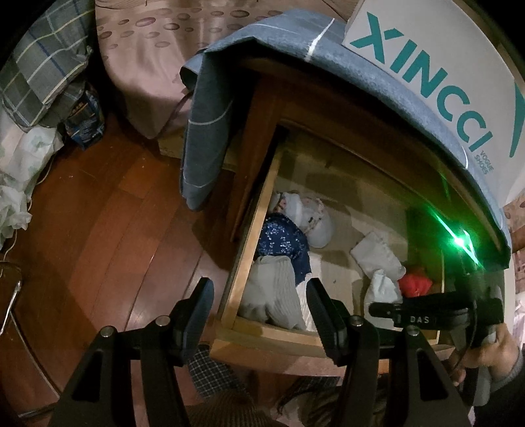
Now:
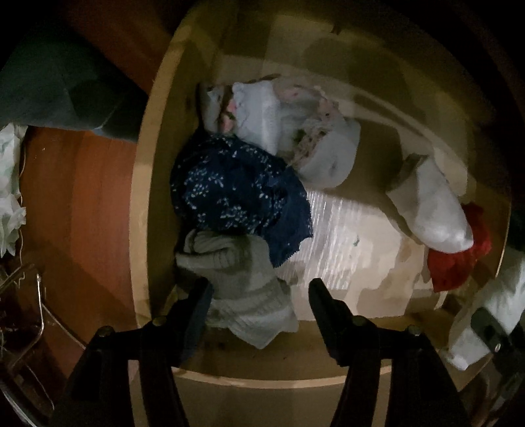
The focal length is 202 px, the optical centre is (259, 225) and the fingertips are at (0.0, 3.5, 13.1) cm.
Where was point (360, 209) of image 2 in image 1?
[334, 263]
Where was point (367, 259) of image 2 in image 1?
[341, 292]
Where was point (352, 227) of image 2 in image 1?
[331, 272]
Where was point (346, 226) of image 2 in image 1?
[328, 271]
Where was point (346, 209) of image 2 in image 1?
[328, 262]
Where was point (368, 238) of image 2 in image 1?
[340, 279]
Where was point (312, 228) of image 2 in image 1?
[311, 269]
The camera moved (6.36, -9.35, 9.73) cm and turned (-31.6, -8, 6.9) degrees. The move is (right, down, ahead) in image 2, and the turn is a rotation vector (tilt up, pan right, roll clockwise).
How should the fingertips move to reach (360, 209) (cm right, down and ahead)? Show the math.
Match in image 1: (334, 263)
Lens distortion: small
With the camera's turn undone = (334, 263) rotated by (31.6, 8, -6.9) degrees = (372, 133)
Parallax in y = 133 − 209 = -76 px
Pixels from centre = 133 − 225 = -92 px
Depth = (focal length × move down − pixels from centre × move ahead) / parallax = (202 × (-9.35) − (-92) × 9.73) / (-76) = (-1888.7 − (-895.16)) / (-76) = -993.54 / (-76) = 13.1 cm
Right of the camera ≈ 7.2 cm
Down from the camera ≈ -1.1 cm
Offset = (right, down, depth) − fingertips = (7.2, -1.1, 13.1) − (0.0, 3.5, 13.1) = (7.2, -4.6, 0.0) cm
Between the fingers? no
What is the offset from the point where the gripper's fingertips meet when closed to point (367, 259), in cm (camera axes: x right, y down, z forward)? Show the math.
Match in image 1: (341, 292)
Lens distortion: noticeable, but triangulation still works here
With the camera's turn undone = (341, 292) rotated by (31.6, 8, -6.9) degrees = (376, 165)
Parallax in y = 165 − 259 = -94 px
Pixels from centre = 165 − 225 = -60 px
Depth = (focal length × move down − pixels from centre × move ahead) / parallax = (202 × (-9.35) − (-60) × 9.73) / (-94) = (-1888.7 − (-583.8)) / (-94) = -1304.9 / (-94) = 13.9 cm
Right of the camera ≈ 8.4 cm
Down from the camera ≈ 2.6 cm
Offset = (right, down, depth) − fingertips = (8.4, 2.6, 13.9) − (0.0, 3.5, 13.1) = (8.4, -0.9, 0.8) cm
Between the fingers? no
